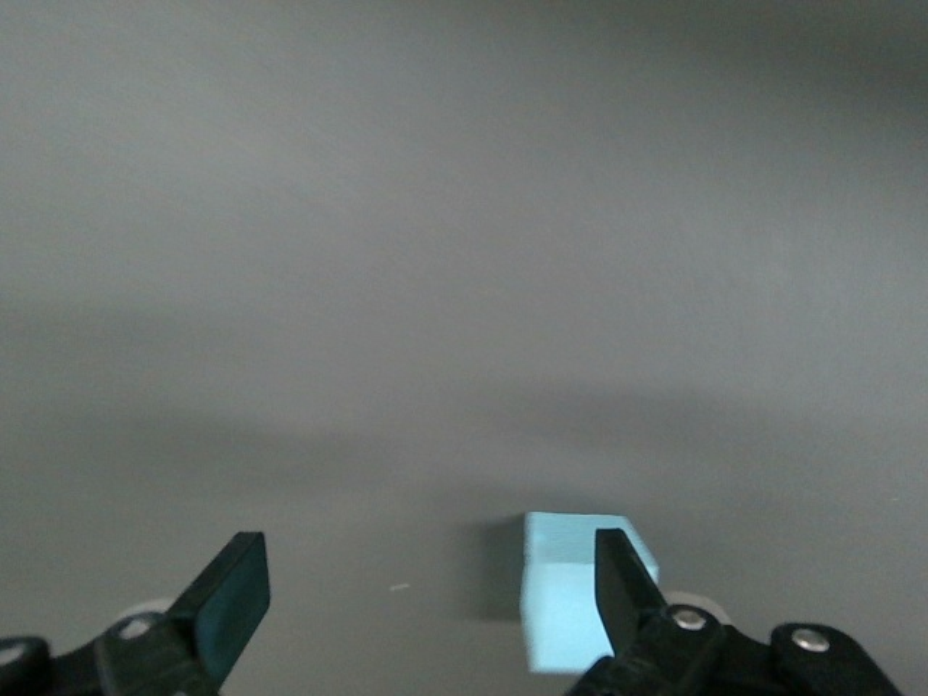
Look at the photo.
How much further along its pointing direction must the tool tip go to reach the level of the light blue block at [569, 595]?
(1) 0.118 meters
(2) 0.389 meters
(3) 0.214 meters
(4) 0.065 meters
1
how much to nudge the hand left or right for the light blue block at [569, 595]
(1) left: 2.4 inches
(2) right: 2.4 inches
2
